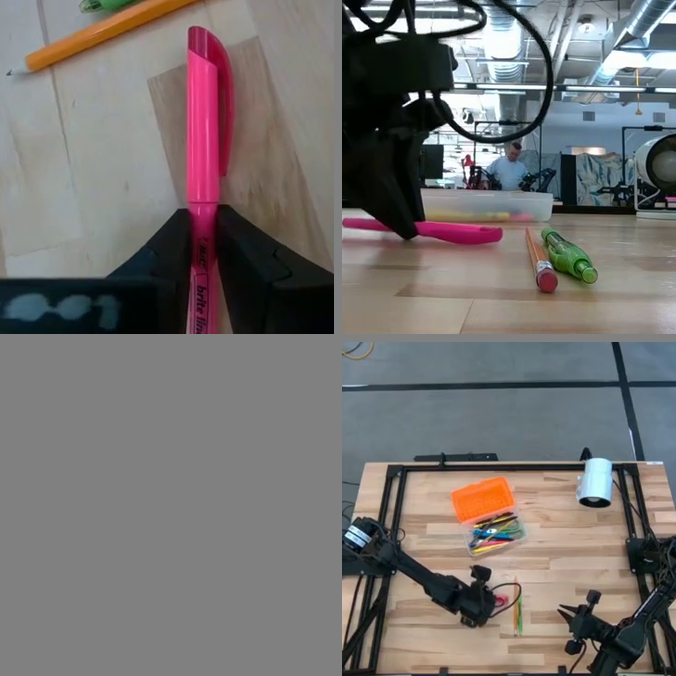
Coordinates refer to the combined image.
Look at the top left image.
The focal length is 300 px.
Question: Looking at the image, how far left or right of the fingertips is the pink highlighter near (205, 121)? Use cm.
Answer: It comes to 0.2 cm to the left.

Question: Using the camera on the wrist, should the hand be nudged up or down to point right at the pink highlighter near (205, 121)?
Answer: Go up.

